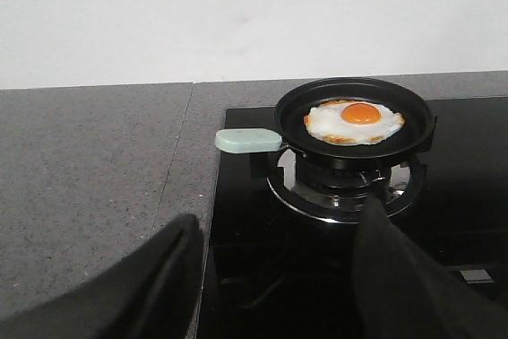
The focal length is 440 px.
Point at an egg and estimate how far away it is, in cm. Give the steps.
Pixel: (347, 123)
Edge pixels: (305, 122), (404, 122)
Apparent size = 404 − 305 = 99 px
Physical size ≈ 10.6 cm
Distance = focal length × physical size ÷ apparent size = 440 × 10.6 ÷ 99 = 47.1 cm
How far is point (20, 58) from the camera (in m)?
0.70
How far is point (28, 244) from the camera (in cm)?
44.3
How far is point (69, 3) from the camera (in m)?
0.66
